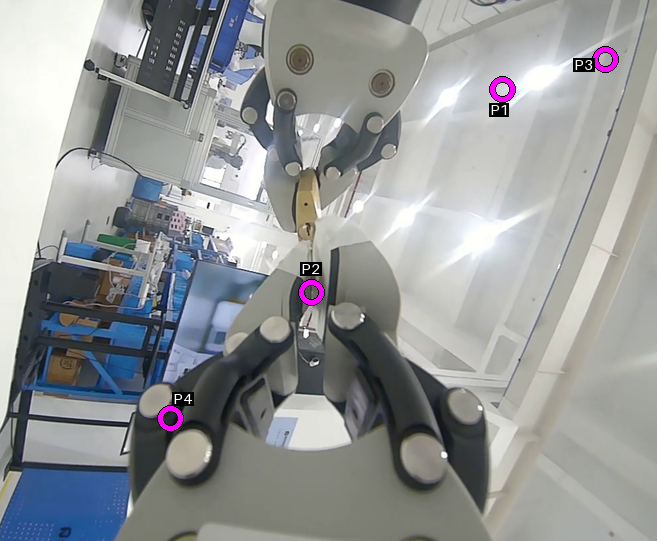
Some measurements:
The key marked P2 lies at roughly 0.11 m from the camera.
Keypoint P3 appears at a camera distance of 2.71 m.
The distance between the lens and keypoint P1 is 3.56 m.
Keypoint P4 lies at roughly 0.07 m from the camera.
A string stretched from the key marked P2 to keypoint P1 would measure 4.49 m.
